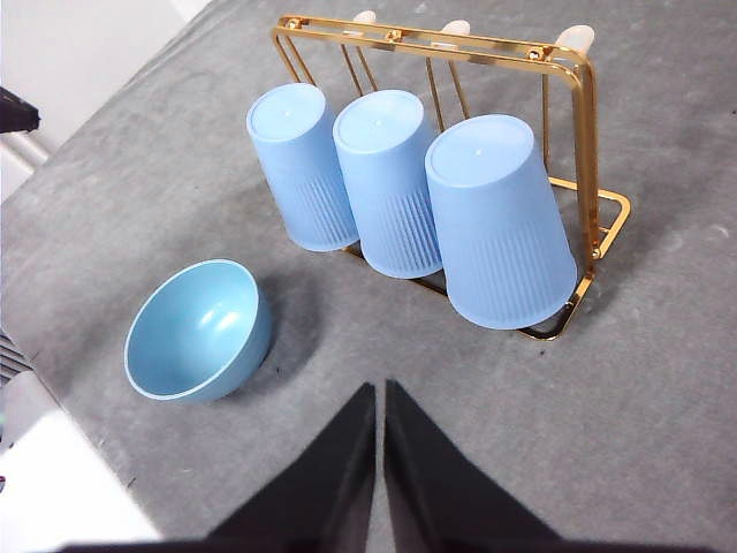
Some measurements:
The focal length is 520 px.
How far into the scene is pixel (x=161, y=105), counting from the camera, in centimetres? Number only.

73.9

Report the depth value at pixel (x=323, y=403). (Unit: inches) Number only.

15.3

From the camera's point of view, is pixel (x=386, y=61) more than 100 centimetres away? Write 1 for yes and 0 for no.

0

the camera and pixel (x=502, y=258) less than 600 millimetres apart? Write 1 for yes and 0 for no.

1

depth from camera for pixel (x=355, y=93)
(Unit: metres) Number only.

0.581

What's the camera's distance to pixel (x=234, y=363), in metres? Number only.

0.373

